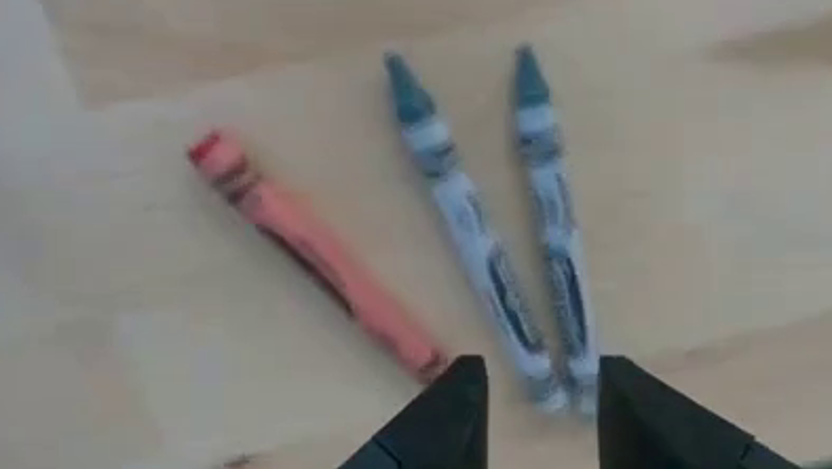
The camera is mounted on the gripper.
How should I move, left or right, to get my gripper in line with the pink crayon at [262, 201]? Left.
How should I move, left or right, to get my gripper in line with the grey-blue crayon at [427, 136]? Left.
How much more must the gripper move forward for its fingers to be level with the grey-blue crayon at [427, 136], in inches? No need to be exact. 2 in.
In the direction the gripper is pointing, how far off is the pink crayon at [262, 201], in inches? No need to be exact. 2 in.
